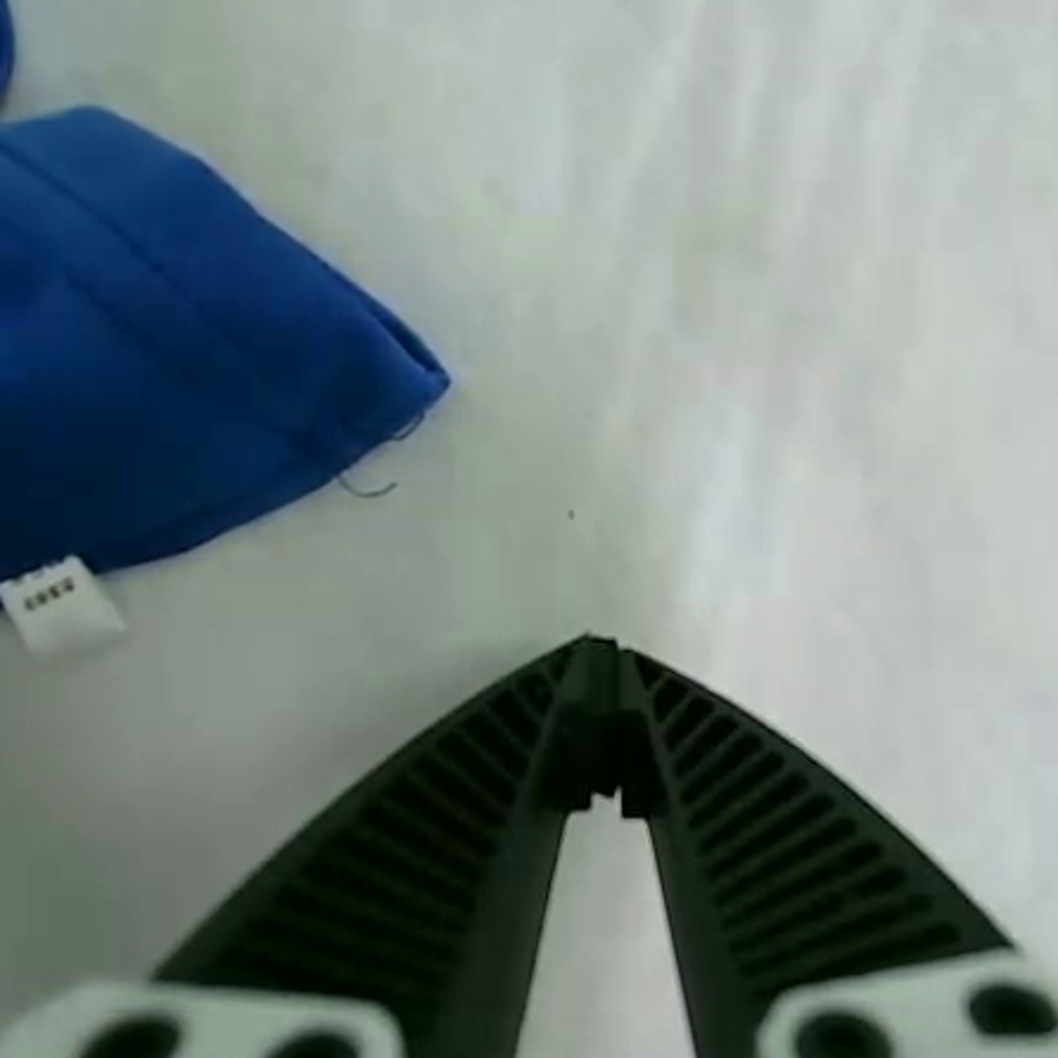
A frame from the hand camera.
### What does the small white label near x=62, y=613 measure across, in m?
0.013m

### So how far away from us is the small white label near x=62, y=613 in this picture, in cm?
Estimated at 14.4cm.

